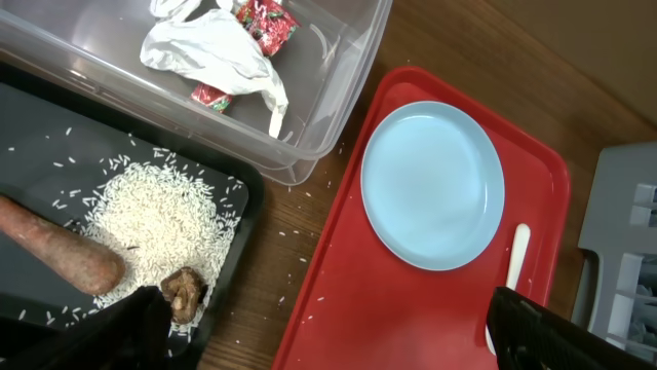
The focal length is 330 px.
Shift needed to aim at the red wrapper at pixel [265, 21], excluding any forward motion?
A) right 0.059 m, down 0.074 m
B) left 0.059 m, up 0.074 m
C) right 0.059 m, up 0.074 m
D) left 0.059 m, down 0.074 m
Answer: B
The sausage stick at pixel [62, 256]: still ahead of the fingertips after they advance 0.05 m in the direction they face?
A) Yes
B) No
Answer: A
Lateral offset, tool tip to the sausage stick at pixel [62, 256]?
A) right 0.198 m
B) left 0.198 m
Answer: B
How far are the gripper fingertips from the black tray at pixel [62, 122]?
A) 0.079 m
B) 0.572 m
C) 0.296 m
D) 0.153 m
Answer: C
fingertips to the red wrapper at pixel [265, 21], forward component along the gripper's pointing direction only?
A) 0.275 m
B) 0.479 m
Answer: A
